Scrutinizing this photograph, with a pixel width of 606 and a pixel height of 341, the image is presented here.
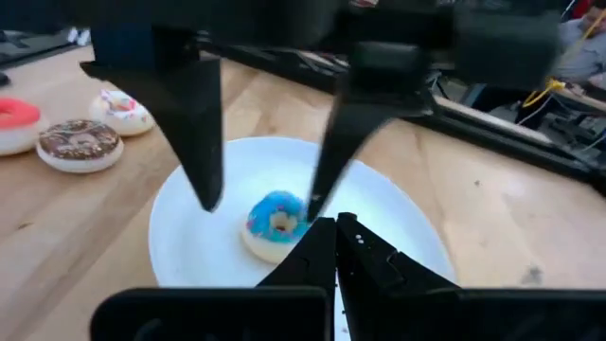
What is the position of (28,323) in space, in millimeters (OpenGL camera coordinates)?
(-122, -67, -135)

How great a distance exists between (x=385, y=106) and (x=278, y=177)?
0.16 m

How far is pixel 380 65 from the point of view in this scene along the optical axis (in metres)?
0.10

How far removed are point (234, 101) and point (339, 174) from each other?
25.0cm

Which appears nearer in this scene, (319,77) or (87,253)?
(87,253)

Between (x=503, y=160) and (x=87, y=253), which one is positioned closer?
(x=87, y=253)

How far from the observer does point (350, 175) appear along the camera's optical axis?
26.8cm

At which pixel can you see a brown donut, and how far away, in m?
[81,142], 0.209 m

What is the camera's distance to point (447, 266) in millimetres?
210

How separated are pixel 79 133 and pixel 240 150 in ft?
0.37

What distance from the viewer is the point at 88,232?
6.91 inches

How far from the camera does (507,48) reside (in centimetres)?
7.9

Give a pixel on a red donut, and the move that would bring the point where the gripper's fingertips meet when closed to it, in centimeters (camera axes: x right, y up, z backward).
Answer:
(14, 120), offset (-20.1, 5.2, -9.1)

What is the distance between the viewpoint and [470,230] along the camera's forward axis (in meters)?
0.29

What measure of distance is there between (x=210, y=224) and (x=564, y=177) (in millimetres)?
532

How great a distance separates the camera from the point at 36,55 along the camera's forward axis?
0.982 ft

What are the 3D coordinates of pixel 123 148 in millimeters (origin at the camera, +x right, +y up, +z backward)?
(-140, 18, -236)

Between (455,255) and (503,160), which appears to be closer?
(455,255)

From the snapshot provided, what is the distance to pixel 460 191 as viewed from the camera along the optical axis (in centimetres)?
33.9

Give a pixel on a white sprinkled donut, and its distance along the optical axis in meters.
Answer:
[124,110], 0.245 meters
